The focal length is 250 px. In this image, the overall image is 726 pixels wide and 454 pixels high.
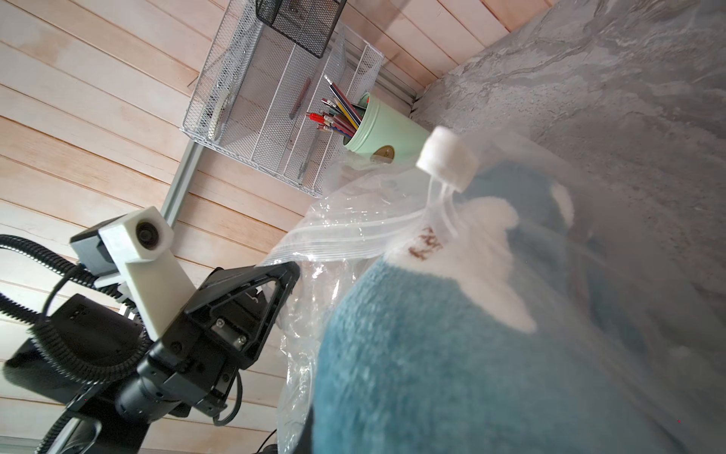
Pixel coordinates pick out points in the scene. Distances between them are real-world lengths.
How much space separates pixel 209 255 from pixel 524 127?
2.154 feet

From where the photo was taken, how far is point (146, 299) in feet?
0.553

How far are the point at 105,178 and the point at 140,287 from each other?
535 mm

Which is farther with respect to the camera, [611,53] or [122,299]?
[611,53]

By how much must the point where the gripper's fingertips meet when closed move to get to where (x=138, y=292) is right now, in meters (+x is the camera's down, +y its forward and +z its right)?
(-0.009, 0.071, -0.138)

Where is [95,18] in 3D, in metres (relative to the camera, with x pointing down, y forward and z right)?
(-0.375, 0.495, -0.494)

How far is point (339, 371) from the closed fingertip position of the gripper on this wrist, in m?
0.018

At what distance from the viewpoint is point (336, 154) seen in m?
0.567

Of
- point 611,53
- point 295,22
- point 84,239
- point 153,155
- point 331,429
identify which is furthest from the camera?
point 153,155

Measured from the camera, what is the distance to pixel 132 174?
0.543 metres

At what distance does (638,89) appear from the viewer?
0.757 ft

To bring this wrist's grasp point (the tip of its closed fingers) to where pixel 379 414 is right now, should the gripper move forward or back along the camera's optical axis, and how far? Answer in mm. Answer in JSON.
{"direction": "back", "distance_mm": 47}

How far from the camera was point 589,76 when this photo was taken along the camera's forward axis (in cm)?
27.4

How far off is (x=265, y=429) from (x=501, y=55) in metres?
0.958

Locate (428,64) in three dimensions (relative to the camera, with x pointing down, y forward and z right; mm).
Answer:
(-342, 582, 185)

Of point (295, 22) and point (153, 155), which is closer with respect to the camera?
point (295, 22)

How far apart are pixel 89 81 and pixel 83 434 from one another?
1.977 feet

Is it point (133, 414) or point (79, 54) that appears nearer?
point (133, 414)

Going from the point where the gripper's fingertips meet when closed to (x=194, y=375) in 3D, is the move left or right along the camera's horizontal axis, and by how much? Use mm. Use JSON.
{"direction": "left", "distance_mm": 104}

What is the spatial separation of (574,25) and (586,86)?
0.102 metres

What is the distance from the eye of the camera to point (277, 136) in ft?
1.787

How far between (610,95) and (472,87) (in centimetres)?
24.1

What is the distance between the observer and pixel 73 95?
19.72 inches

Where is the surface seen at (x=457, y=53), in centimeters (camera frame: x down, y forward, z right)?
(-32.9, 52.4, 22.7)

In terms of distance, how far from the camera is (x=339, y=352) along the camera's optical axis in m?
0.073

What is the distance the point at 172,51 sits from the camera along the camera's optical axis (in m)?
0.535

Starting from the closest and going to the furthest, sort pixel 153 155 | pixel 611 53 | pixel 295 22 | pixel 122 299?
pixel 122 299 → pixel 611 53 → pixel 295 22 → pixel 153 155
